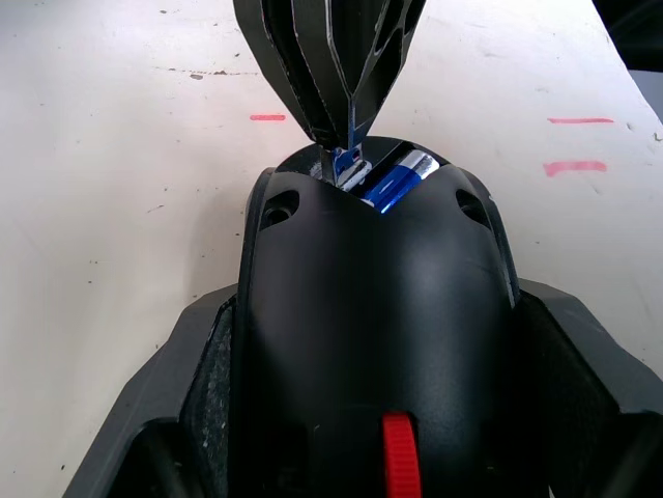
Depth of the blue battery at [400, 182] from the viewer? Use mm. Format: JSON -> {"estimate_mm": 92}
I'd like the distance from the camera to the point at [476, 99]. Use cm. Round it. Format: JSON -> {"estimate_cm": 14}
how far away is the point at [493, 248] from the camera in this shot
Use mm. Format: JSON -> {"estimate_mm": 89}
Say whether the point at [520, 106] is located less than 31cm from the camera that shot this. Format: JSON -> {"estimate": true}
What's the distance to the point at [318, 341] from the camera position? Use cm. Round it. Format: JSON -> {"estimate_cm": 7}
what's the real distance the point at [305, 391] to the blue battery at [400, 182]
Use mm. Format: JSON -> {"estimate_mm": 49}
